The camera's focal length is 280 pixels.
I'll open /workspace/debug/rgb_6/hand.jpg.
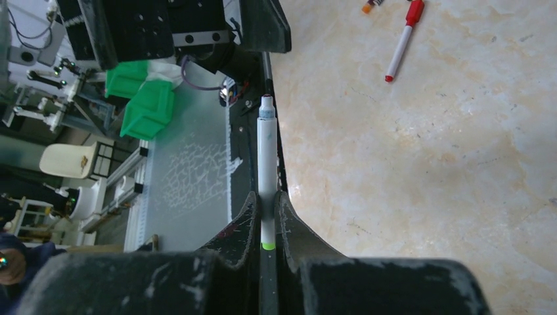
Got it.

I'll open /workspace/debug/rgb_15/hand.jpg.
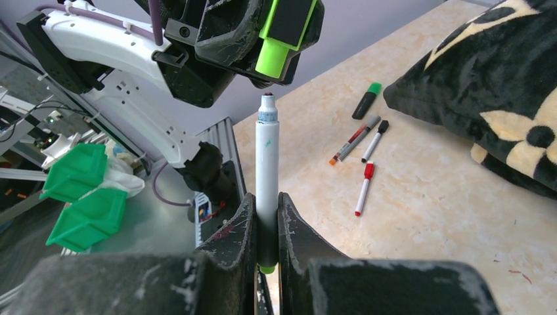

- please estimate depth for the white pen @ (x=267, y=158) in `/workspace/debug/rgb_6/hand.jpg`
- 13.2 cm
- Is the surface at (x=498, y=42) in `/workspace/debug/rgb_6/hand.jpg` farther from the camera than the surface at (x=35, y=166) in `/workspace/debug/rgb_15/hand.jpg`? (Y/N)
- N
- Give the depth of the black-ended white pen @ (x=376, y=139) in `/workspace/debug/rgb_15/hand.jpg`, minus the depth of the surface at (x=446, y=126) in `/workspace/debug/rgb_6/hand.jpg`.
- 26.3 cm
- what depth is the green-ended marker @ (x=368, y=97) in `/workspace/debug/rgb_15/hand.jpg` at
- 63.4 cm
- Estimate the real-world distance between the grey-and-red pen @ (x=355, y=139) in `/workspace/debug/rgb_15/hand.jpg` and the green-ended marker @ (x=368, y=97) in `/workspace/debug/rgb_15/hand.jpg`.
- 12.1 cm
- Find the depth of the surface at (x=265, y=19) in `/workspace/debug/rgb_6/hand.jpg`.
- 16.2 cm
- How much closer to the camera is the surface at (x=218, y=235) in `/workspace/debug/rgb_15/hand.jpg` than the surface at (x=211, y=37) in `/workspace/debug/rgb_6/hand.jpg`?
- 12.6 cm
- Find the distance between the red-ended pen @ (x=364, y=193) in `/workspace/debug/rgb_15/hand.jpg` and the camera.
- 49.4 cm
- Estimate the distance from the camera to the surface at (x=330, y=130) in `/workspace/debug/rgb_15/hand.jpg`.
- 64.4 cm
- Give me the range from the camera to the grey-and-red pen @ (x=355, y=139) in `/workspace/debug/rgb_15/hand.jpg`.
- 57.9 cm
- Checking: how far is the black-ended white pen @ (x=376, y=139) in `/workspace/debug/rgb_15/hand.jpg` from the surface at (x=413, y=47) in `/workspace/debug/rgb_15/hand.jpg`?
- 31.8 cm
